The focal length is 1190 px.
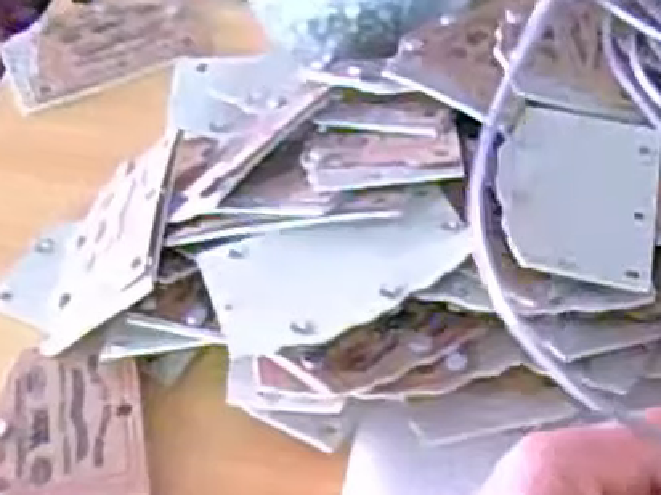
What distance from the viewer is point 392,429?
0.383 metres

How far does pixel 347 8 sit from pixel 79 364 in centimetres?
18.5

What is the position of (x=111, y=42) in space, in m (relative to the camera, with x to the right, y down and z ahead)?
(-0.100, -0.093, 0.552)

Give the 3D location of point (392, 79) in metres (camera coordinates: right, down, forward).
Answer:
(0.023, -0.062, 0.440)

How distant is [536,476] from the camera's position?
289mm

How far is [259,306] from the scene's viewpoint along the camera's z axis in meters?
0.382

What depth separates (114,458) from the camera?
40.0cm

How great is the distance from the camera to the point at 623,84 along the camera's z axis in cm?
44.7

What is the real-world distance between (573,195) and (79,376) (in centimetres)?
18.3

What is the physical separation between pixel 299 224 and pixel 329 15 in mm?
137

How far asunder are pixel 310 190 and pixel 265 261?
32 mm

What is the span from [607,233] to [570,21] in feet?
0.412

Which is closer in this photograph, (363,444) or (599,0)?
(363,444)

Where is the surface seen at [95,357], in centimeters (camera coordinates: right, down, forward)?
(-8.2, 3.9, 42.5)

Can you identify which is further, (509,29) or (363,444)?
(509,29)

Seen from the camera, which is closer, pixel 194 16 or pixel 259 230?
pixel 259 230

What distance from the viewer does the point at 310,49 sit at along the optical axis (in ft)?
1.679

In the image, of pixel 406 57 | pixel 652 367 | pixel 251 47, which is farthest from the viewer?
pixel 251 47

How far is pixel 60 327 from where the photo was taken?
1.415ft

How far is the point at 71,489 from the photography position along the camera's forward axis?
39.5 cm

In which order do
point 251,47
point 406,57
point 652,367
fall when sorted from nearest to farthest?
point 652,367 < point 406,57 < point 251,47

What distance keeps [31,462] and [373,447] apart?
11.4 cm

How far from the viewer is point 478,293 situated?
1.232ft
